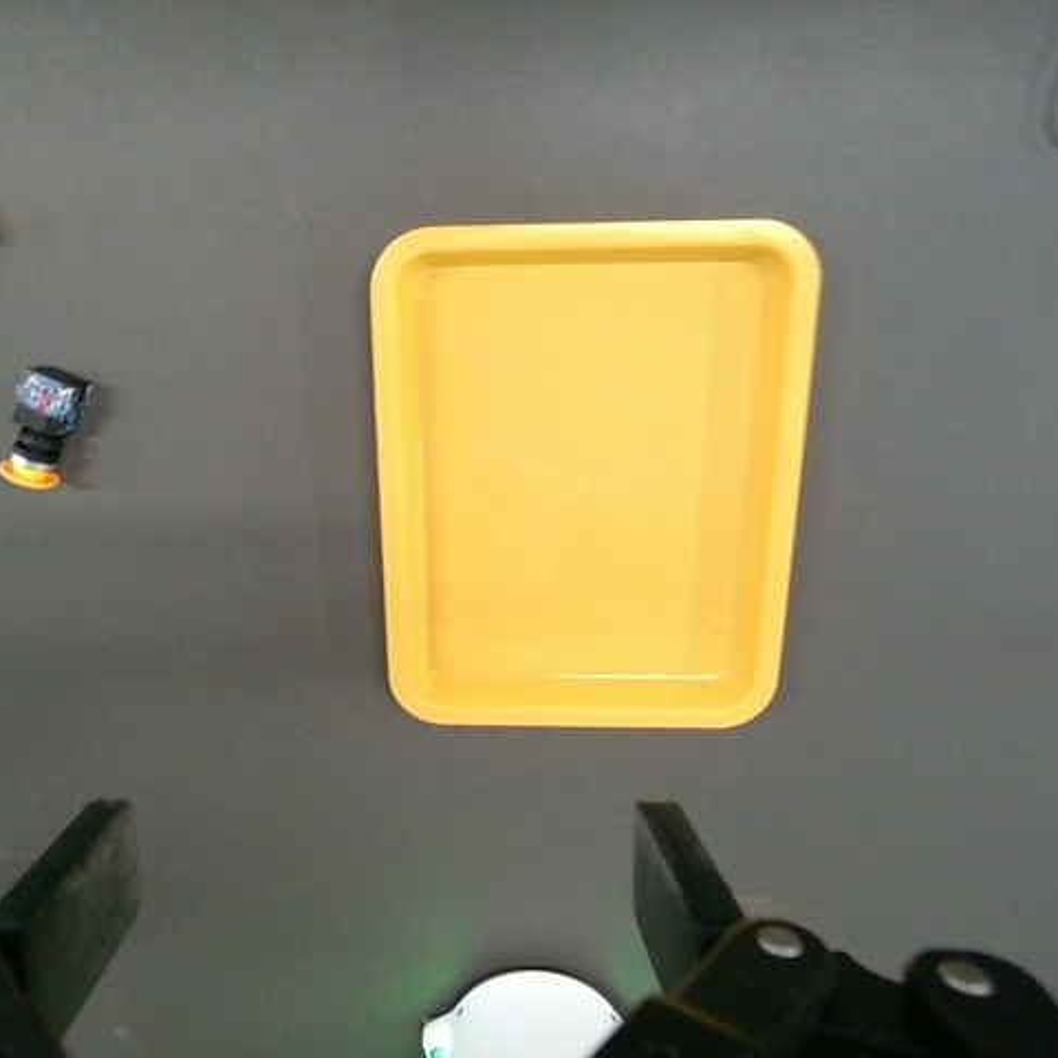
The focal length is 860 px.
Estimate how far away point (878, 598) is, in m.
0.582
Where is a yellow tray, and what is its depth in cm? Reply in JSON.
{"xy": [591, 386], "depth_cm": 55.2}
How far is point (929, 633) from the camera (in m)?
0.586
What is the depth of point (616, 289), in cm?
53.3
